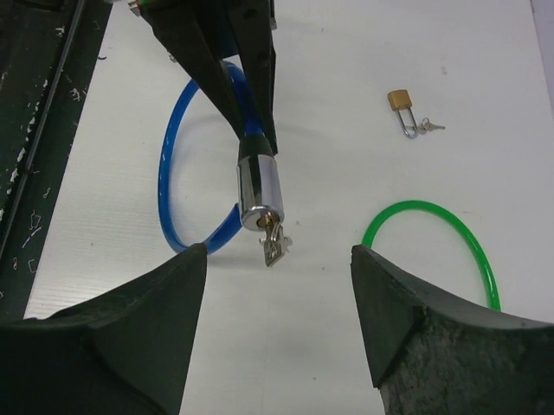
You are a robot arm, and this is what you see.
Q1. From the camera, how far is pixel (478, 62)?
(A) 0.557 m (B) 0.281 m (C) 1.105 m (D) 2.191 m
A1. (A) 0.557 m

Q2. Check: pixel (118, 386) nearer than 0.2 m to camera?
(A) Yes (B) No
A2. (A) Yes

Q3. Give me the depth of pixel (119, 401).
(A) 0.074 m (B) 0.112 m
A3. (A) 0.074 m

Q4. From where the camera sits, does pixel (302, 19) lie nearer than pixel (505, 31)?
(A) No (B) Yes
A4. (B) Yes

Q5. Please give distance of pixel (137, 296) from pixel (395, 365).
(A) 0.043 m (B) 0.120 m (C) 0.072 m (D) 0.201 m
A5. (C) 0.072 m

